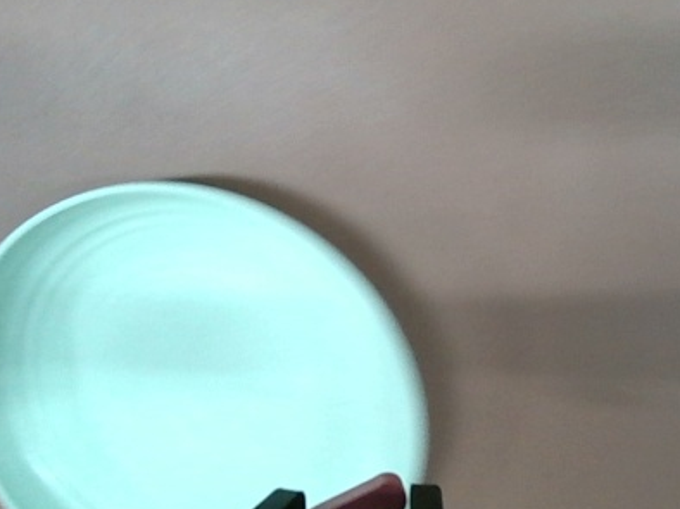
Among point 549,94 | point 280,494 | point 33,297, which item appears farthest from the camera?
point 33,297

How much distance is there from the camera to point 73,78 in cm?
27.8

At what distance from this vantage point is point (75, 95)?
28.0 cm

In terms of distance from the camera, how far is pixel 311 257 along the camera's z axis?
265 millimetres

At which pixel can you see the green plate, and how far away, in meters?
(180,368), 0.297 meters

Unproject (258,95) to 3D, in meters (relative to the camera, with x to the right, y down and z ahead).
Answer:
(-0.031, -0.061, 0.264)

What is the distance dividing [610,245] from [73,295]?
0.738 feet

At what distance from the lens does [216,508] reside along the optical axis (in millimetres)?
311

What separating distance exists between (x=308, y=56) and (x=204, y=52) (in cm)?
4.1

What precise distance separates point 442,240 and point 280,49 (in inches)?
3.77

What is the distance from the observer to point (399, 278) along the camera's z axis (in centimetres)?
27.2

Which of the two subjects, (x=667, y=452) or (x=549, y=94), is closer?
(x=549, y=94)

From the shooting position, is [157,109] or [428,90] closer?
[428,90]

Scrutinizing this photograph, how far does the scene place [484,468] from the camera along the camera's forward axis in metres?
0.286

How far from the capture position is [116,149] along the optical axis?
0.924 ft

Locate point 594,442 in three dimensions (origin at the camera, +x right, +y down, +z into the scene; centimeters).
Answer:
(10.8, 8.0, 27.3)

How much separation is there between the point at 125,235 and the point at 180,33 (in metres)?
0.084

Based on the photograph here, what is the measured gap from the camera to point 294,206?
27.3 centimetres
